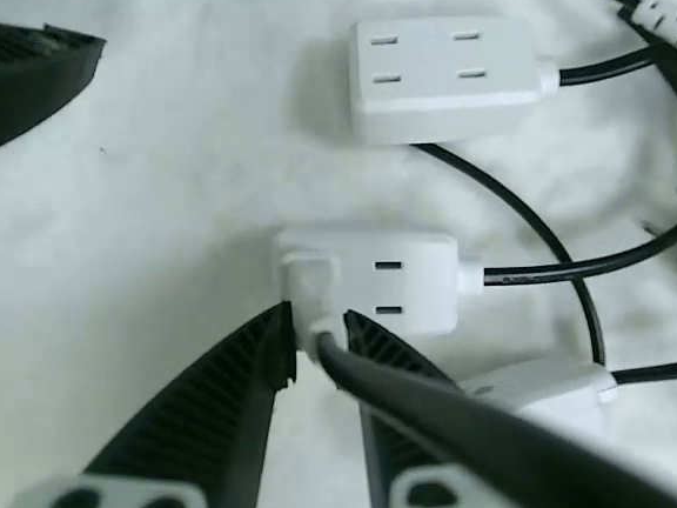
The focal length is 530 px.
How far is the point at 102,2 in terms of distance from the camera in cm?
15.8

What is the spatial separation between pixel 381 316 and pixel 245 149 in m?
0.065

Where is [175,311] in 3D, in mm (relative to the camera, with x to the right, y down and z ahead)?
(-48, 17, 158)

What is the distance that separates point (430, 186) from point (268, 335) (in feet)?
0.226

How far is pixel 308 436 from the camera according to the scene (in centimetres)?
15.9

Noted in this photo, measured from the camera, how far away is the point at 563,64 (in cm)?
15.7

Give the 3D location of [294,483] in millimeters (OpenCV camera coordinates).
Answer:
(-13, 68, 160)

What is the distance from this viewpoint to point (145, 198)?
15.8 cm

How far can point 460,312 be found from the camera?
0.158 metres

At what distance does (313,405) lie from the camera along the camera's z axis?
0.522ft

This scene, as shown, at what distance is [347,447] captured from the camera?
0.522 feet

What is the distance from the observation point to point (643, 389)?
158 millimetres

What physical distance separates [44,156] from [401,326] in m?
0.116

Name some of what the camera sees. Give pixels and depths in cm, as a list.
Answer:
- white plug (312, 296): 13.0 cm

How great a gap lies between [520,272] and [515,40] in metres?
0.058
